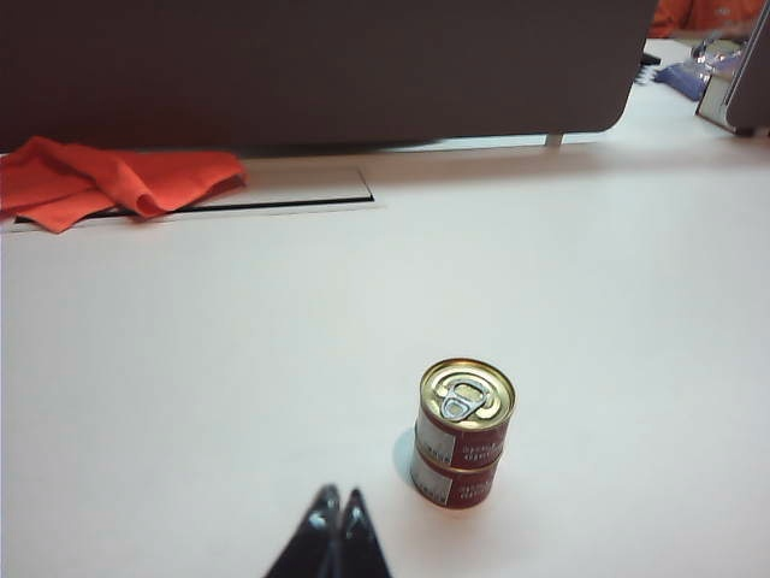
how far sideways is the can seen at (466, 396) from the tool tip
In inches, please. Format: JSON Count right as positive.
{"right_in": 1.9}
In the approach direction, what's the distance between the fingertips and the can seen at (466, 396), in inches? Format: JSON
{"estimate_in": 6.9}
